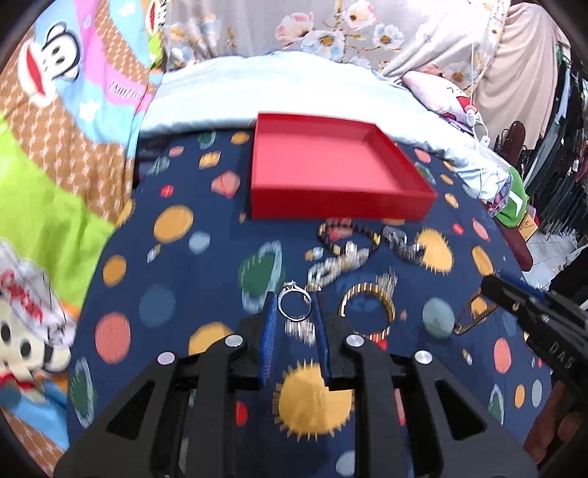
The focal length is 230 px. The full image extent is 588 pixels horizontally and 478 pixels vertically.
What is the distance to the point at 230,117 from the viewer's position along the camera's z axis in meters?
0.379

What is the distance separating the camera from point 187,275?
0.674 ft

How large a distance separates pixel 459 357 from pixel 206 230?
0.322 metres

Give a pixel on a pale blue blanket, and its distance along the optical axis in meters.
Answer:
[257,88], 0.517 meters

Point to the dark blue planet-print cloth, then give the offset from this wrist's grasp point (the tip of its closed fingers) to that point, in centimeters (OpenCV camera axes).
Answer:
[183,279], offset (-10.9, 0.5, 7.2)

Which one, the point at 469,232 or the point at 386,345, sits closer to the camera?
the point at 386,345

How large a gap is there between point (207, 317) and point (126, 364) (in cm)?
9.6

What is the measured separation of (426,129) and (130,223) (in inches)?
28.90

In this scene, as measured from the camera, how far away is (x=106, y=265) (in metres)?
0.194

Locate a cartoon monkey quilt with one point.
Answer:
(62, 110)

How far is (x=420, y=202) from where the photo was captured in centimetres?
26.1

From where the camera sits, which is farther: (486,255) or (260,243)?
(486,255)

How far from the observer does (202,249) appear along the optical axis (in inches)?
8.95

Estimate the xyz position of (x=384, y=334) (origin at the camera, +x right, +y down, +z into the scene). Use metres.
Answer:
(0.086, 0.091, 0.190)

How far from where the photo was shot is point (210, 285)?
203 mm

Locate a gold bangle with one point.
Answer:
[367,305]

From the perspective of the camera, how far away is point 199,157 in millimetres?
343

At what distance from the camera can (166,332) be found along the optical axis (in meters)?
0.166

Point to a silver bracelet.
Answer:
(336, 265)

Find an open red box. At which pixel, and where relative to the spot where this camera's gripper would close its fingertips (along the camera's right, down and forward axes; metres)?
(330,172), offset (0.058, -0.139, 0.210)

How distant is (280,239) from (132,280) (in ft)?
0.559

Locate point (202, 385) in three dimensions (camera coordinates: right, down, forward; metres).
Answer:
(-0.026, 0.041, 0.050)

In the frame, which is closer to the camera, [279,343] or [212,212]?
[279,343]
